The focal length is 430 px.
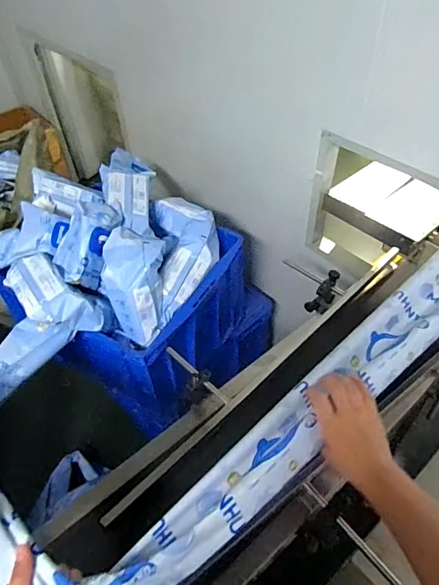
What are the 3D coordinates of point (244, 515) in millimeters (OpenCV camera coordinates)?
(28, 249, 480)

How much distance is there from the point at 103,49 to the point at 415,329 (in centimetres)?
222.3

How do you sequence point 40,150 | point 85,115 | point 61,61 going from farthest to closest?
point 85,115
point 61,61
point 40,150

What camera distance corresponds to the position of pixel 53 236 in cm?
102.4

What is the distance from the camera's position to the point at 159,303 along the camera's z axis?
1014 millimetres

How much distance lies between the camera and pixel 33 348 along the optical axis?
3.165 ft

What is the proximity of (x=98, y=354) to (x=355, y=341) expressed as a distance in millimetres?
760

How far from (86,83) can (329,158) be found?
172.9 cm

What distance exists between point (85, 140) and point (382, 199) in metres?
1.908

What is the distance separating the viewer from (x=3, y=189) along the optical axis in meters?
1.533

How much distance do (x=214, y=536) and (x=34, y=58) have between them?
2.399 metres

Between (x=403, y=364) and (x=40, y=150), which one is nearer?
(x=403, y=364)

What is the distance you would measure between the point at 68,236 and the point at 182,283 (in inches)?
11.17

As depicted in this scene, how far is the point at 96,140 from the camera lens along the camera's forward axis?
2482 mm

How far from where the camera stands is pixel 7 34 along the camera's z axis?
2091 millimetres

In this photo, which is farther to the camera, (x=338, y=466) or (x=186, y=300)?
(x=186, y=300)

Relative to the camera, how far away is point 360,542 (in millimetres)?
576

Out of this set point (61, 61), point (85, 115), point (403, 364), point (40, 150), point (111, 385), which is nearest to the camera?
point (403, 364)

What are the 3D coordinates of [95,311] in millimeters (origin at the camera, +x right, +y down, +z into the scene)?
(-274, 41, 954)

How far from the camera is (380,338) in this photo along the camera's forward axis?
682 mm

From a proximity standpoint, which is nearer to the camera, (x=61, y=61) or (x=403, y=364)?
(x=403, y=364)

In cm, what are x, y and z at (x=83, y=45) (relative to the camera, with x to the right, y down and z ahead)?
(-68.4, -124.2, 218.1)

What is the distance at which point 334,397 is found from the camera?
0.567m
